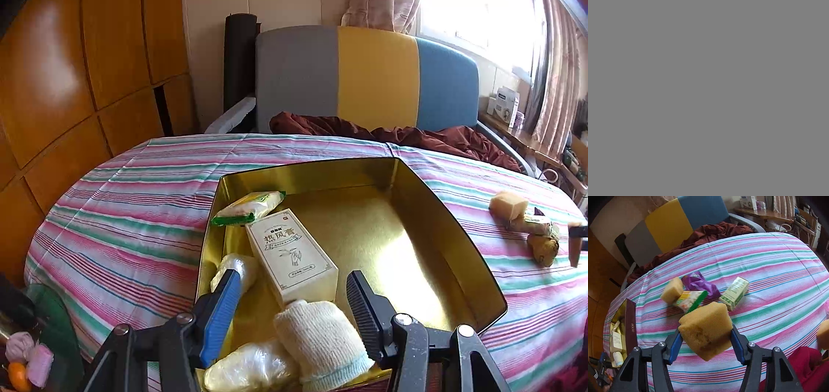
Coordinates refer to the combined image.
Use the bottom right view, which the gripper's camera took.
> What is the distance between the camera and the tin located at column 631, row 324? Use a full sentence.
The range from the camera to the tin located at column 631, row 324 is 25.2 cm.
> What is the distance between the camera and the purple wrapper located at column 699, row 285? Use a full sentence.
The range from the camera to the purple wrapper located at column 699, row 285 is 19.5 cm.
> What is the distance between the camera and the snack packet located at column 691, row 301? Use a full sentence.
The range from the camera to the snack packet located at column 691, row 301 is 17.2 cm.
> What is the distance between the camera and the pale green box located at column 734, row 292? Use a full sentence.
The range from the camera to the pale green box located at column 734, row 292 is 18.3 cm.
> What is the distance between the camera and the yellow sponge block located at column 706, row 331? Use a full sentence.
The range from the camera to the yellow sponge block located at column 706, row 331 is 9.6 cm.
